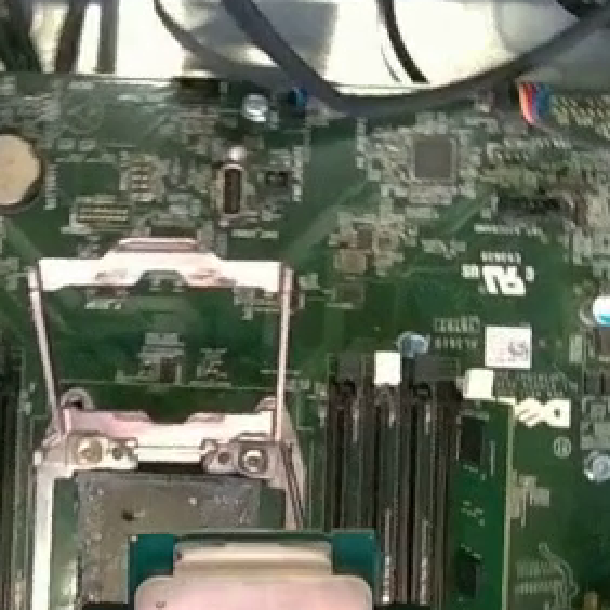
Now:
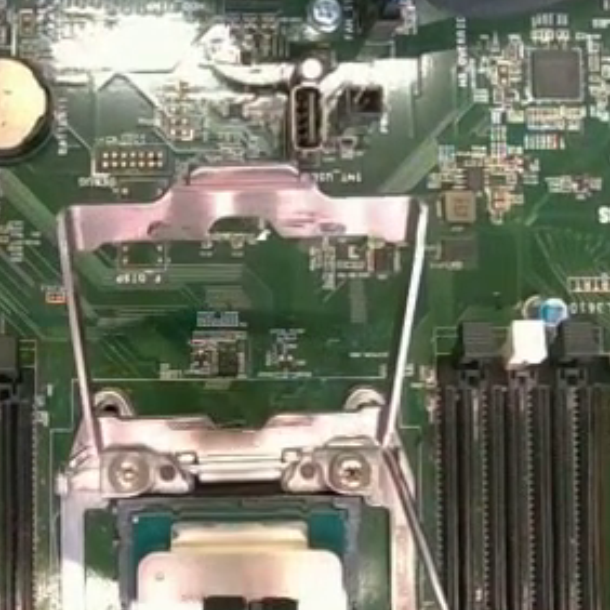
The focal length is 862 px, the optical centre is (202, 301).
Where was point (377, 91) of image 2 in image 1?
[288, 172]
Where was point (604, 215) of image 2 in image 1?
[466, 271]
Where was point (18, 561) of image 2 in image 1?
[2, 513]
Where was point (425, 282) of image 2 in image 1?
[322, 317]
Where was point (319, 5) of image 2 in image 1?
[250, 101]
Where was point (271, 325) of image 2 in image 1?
[201, 345]
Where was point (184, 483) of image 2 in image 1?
[129, 462]
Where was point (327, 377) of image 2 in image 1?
[243, 387]
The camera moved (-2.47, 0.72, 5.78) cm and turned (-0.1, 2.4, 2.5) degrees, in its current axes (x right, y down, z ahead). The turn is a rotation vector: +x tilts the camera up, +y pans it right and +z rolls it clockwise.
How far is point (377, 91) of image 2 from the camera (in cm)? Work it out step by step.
In image 1: (288, 172)
Lens distortion: small
Corrected for the turn = (288, 172) rotated by (0.1, -2.4, -2.5) degrees = (246, 168)
Shift in x = 246 - 377 = -131 px
Pixels from centre = 246 - 202 = 44 px
Depth = (focal length · move right - pixels from centre · move ahead) / shift = (862 · (-2.47) - 44 · 5.78) / (-131) = (-2129.14 - 254.32) / (-131) = -2383.46 / (-131) = 18.2 cm
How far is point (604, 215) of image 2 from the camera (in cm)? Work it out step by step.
In image 1: (466, 271)
Lens distortion: small
Corrected for the turn = (466, 271) rotated by (0.1, -2.4, -2.5) degrees = (425, 259)
Shift in x = 425 - 604 = -179 px
Pixels from centre = 425 - 202 = 223 px
Depth = (focal length · move right - pixels from centre · move ahead) / shift = (862 · (-2.47) - 223 · 5.78) / (-179) = (-2129.14 - 1288.94) / (-179) = -3418.08 / (-179) = 19.1 cm
